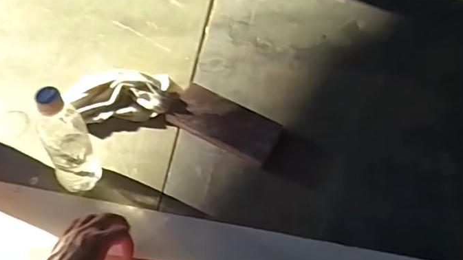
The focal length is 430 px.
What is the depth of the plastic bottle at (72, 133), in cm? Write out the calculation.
Edge pixels: (43, 87), (88, 190)
True size ≈ 14.9 cm
Size in the image = √((88 - 43)² + (190 - 87)²) = 112 px
Depth = focal length × true size / size in the image = 430 × 14.9 / 112 = 57.2 cm
